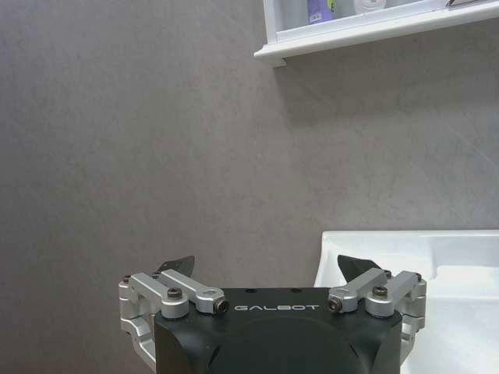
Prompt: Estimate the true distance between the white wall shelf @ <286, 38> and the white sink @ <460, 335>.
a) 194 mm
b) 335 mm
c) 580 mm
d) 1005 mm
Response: c

